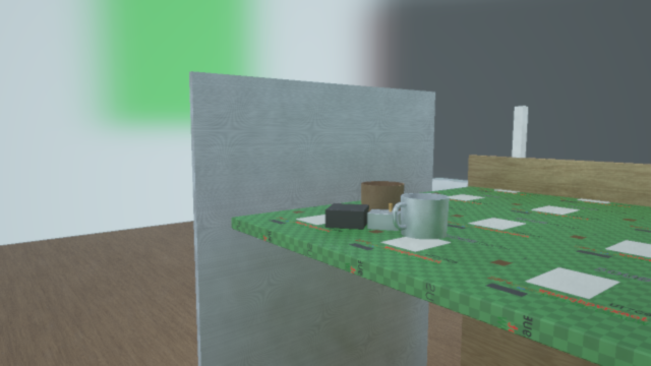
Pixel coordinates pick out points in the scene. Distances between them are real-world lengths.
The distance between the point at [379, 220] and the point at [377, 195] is 0.170 m.
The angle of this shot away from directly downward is 83°.
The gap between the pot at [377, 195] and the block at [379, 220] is 0.113 m.
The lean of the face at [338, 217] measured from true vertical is 0°.
